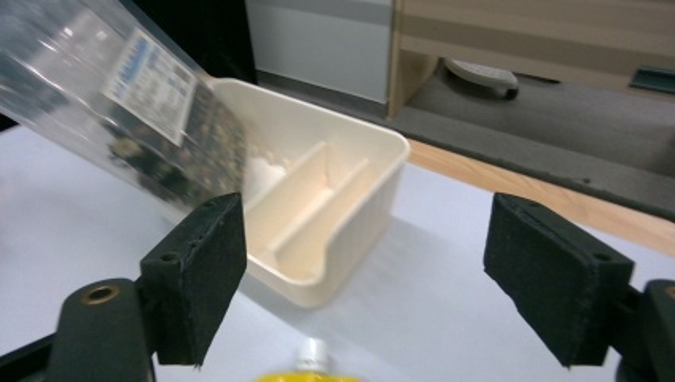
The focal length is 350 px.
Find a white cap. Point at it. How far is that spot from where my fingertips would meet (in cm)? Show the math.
Where the fingertips would meet: at (364, 217), depth ≈ 11.2 cm
White cap: at (312, 354), depth ≈ 22.6 cm
Forward = object depth − fingertip depth = 22.6 − 11.2 = 11.4 cm
Right of the fingertips ≈ -2.4 cm
Down from the fingertips ≈ 9.9 cm
Total distance = √(forward² + right² + down²) = √(11.4² + (-2.4)² + 9.9²) = 15.3 cm
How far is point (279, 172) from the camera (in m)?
0.390
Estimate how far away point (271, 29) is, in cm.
161.3
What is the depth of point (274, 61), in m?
1.728
